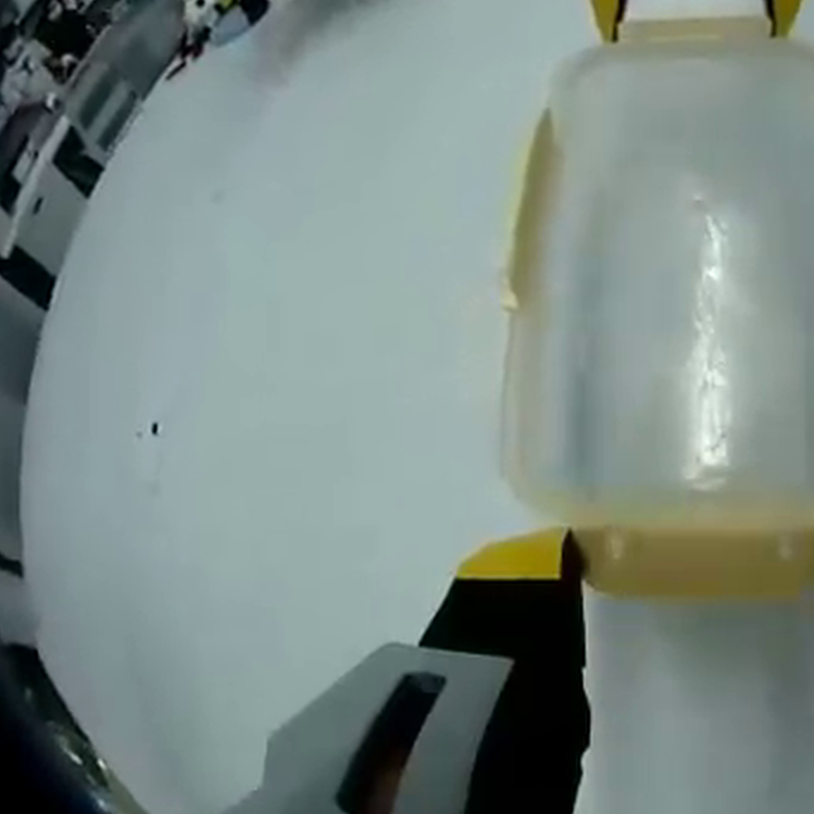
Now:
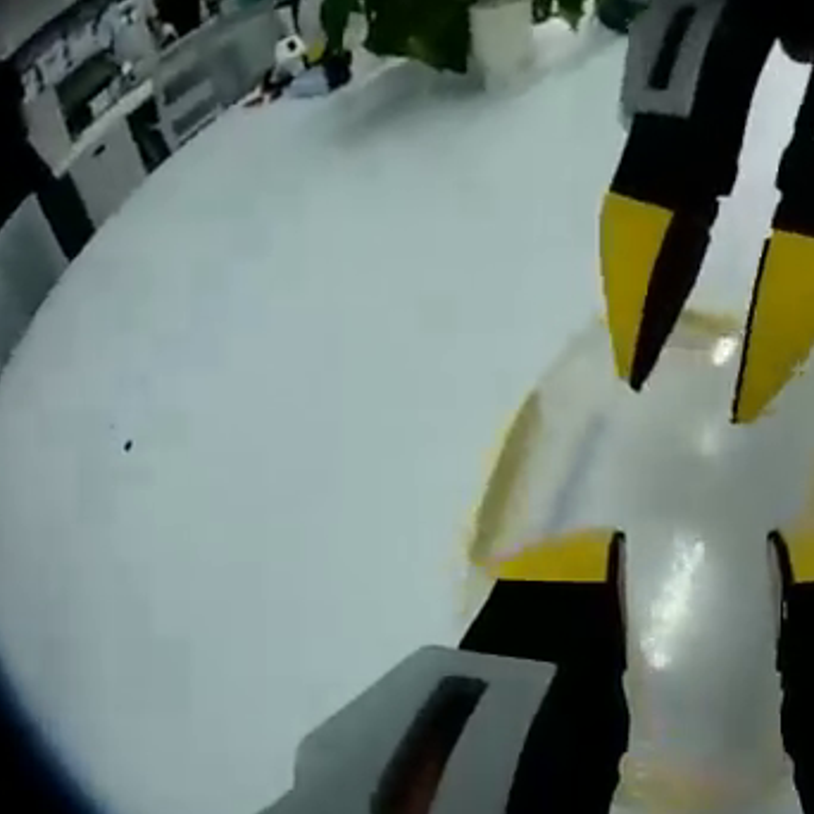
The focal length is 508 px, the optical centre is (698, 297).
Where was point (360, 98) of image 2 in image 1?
[286, 18]
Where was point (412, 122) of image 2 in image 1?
[346, 16]
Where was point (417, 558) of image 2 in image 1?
[459, 387]
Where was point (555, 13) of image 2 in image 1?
out of view
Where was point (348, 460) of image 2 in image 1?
[368, 323]
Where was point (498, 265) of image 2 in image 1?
[469, 102]
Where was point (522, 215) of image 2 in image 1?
[480, 55]
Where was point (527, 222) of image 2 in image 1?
[487, 59]
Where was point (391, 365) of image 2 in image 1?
[388, 221]
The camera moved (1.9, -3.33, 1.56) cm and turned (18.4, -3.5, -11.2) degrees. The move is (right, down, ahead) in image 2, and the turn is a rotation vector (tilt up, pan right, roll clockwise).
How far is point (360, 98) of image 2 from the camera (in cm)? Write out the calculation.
Match in image 1: (286, 18)
Lens distortion: too large to triangulate
Estimated depth ≈ 55.7 cm
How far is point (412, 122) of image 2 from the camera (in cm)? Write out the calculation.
Match in image 1: (346, 16)
Lens distortion: too large to triangulate
Estimated depth ≈ 48.9 cm
